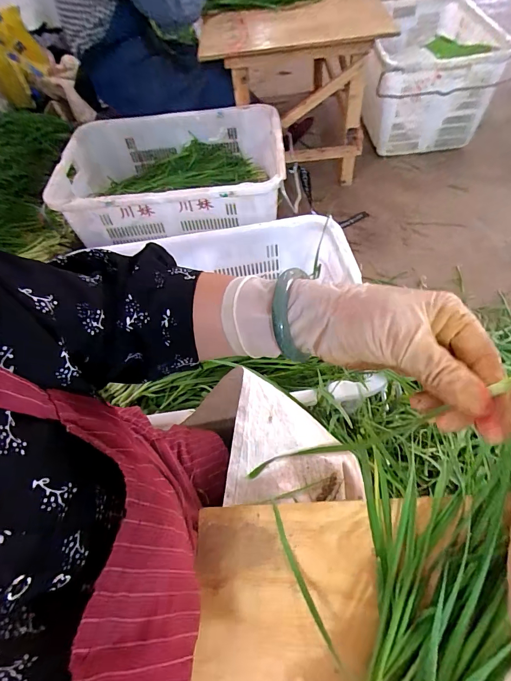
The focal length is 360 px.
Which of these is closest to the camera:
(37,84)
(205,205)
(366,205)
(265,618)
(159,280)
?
(159,280)

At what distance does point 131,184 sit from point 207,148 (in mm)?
298

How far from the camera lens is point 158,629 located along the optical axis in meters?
0.219

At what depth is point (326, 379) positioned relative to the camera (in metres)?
0.664

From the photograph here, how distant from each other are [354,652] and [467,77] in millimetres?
1835

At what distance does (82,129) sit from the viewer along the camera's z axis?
118.6 cm

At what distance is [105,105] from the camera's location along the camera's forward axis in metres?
1.291

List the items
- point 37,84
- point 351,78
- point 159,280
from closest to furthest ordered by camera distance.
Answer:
point 159,280 → point 351,78 → point 37,84

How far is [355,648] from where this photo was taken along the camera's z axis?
0.311 meters

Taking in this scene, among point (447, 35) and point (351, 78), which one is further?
point (447, 35)

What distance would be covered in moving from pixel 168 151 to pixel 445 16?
5.346 feet

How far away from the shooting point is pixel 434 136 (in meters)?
1.581

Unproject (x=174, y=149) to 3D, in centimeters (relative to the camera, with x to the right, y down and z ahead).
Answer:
(-28.3, -66.4, 124.7)

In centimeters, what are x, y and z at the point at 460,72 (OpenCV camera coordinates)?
(78.4, -102.7, 137.3)

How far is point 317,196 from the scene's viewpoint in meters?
1.462

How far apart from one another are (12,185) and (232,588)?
1.514 m

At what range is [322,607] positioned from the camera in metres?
0.329

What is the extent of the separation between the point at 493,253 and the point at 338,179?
0.662 meters

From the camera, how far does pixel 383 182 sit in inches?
58.91

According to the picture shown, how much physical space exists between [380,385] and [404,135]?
1.440 meters

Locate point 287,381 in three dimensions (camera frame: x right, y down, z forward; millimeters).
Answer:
(64, 82, 719)

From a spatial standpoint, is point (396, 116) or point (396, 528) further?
point (396, 116)

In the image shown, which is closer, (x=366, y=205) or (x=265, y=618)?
(x=265, y=618)
